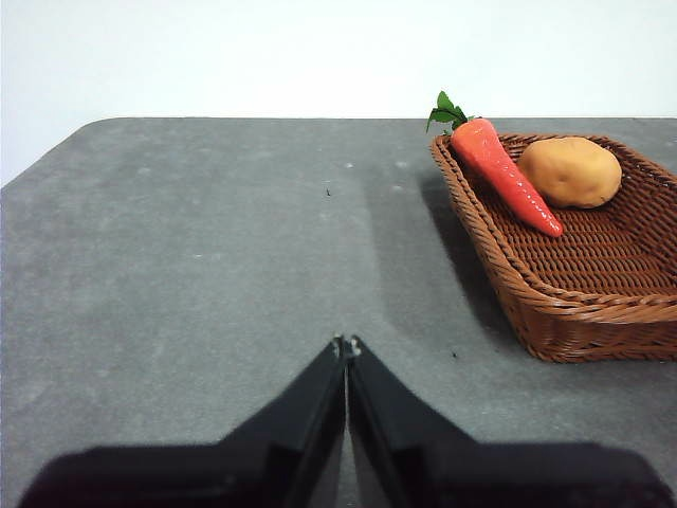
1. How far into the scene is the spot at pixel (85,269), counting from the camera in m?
Approximately 0.372 m.
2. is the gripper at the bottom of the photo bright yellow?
no, the gripper is black.
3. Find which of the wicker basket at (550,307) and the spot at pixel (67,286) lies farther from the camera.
The spot at pixel (67,286).
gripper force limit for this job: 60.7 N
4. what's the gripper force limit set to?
the gripper force limit is 60.7 N.
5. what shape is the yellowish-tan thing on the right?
rounded and lumpy
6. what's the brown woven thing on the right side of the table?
it's a wicker basket.
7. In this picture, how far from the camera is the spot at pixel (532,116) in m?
Approximately 0.763 m.
